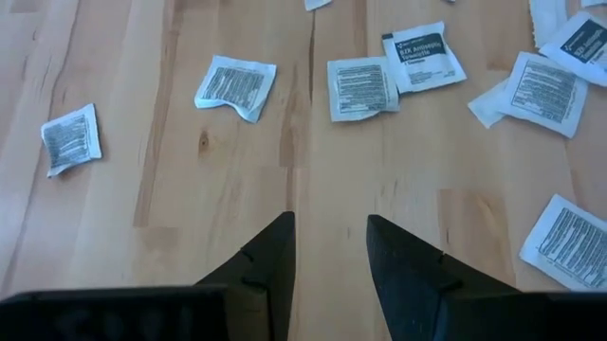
how far left right up down to get on the white packet at [239, 80]
Reply in plain English. In the plane perpendicular to the gripper's axis, the tool must move to align with the white packet at [239, 80] by 6.5 cm left and 4.2 cm up.
Determine the axial distance between the fingertips and the white packet at [239, 80]. Reply in plain English. Counting only the direction the gripper points, the white packet at [239, 80] is ahead of the jaw tips by 16.2 cm.
